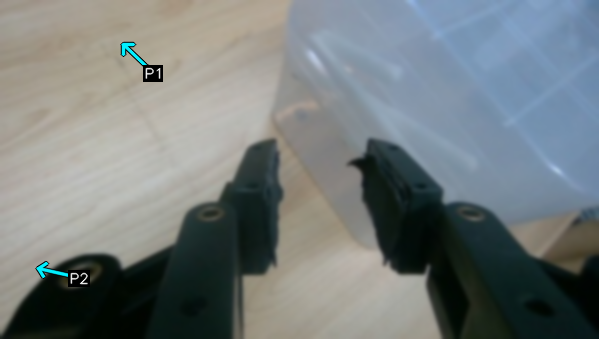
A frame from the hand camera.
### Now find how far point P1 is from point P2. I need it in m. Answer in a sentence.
I'd say 0.201 m.

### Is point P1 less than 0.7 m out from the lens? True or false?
True.

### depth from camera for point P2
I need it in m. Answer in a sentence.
It's roughly 0.213 m from the lens.

